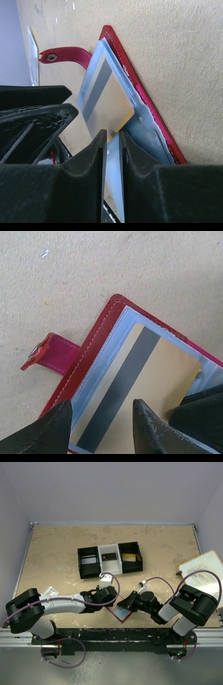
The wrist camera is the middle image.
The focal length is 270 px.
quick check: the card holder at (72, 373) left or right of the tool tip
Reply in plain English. The card holder at (72, 373)? left.
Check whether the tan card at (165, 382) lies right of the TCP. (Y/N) Y
